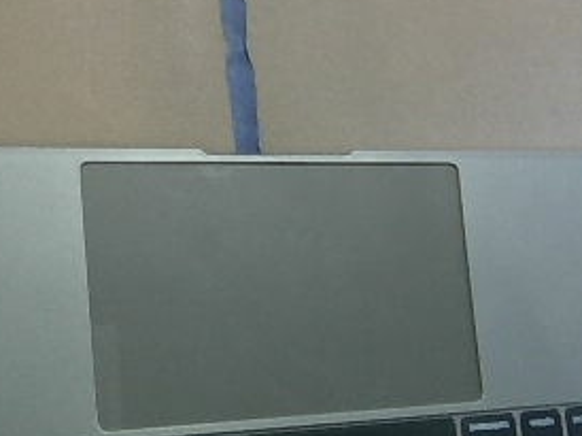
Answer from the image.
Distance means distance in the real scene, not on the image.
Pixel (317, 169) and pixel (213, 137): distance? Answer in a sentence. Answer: The estimated distance from pixel (213, 137) to pixel (317, 169) is 3.7 cm.
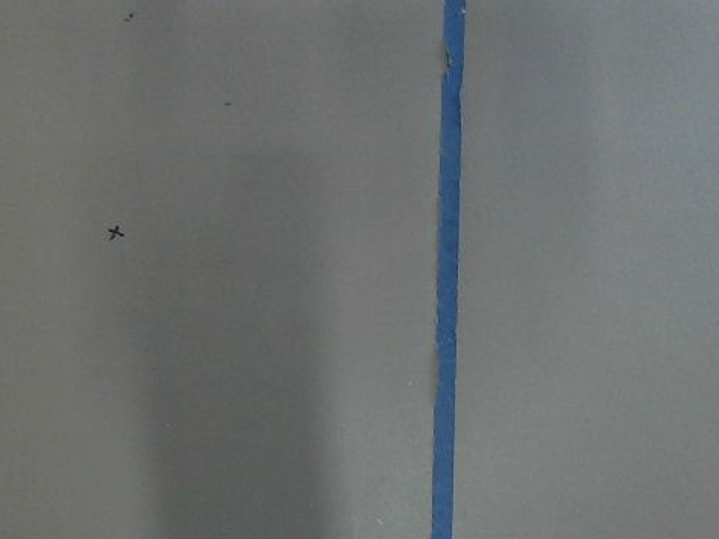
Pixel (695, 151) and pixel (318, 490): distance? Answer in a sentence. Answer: The estimated distance from pixel (318, 490) to pixel (695, 151) is 24.5 cm.
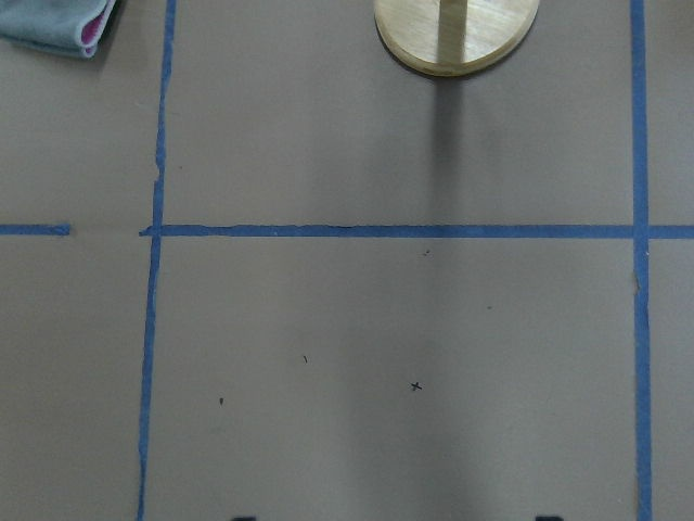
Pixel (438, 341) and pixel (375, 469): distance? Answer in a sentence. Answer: The estimated distance from pixel (375, 469) to pixel (438, 341) is 11.4 cm.
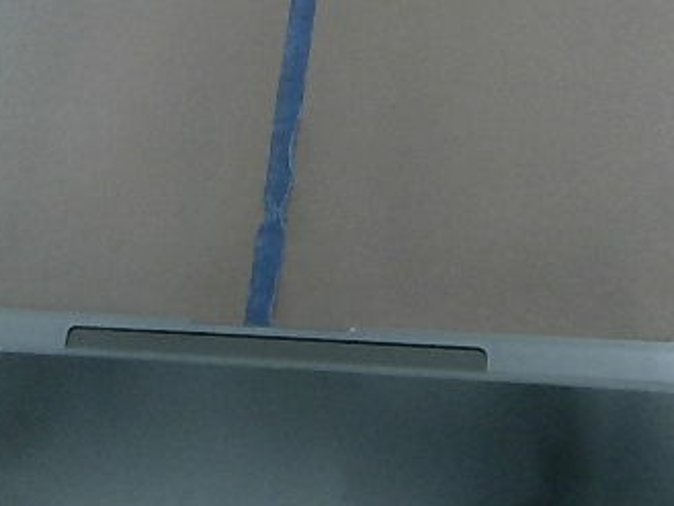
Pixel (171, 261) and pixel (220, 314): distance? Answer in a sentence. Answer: The estimated distance from pixel (220, 314) to pixel (171, 261) is 2.8 cm.
